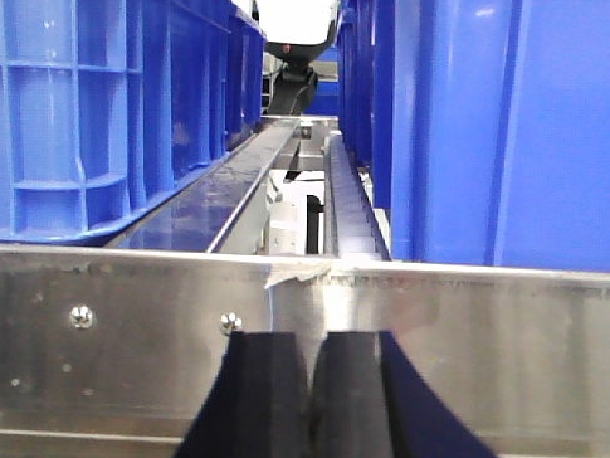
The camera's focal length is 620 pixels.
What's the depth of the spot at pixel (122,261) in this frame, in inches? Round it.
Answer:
Somewhere near 9 inches.
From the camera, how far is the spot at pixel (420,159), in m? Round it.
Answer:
0.25 meters or so.
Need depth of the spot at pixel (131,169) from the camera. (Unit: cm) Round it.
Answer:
Roughly 34 centimeters from the viewpoint.
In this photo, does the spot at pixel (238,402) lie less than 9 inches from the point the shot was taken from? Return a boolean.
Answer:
True
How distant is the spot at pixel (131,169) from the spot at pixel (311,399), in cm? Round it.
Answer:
Best guess: 27 centimeters.
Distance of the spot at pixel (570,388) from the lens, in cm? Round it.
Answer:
About 24 centimeters.
